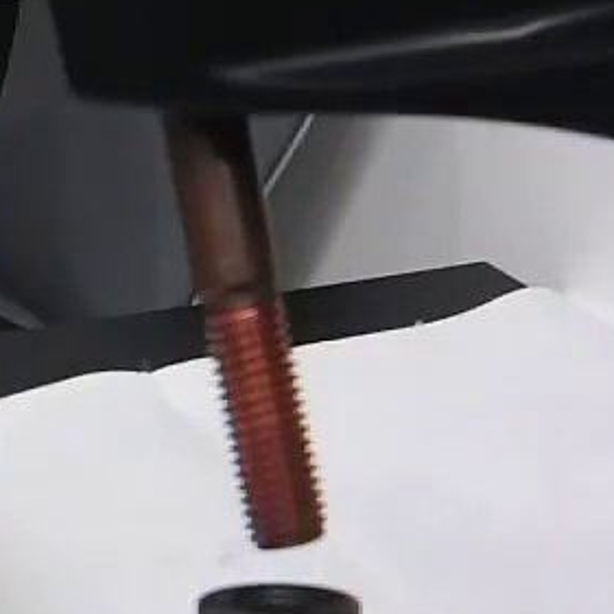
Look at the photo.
Query: Give me the longest visible dimension of the brown bolt near (210,147).
(1) 9.3 cm
(2) 19.3 cm
(3) 4.5 cm
Result: 3
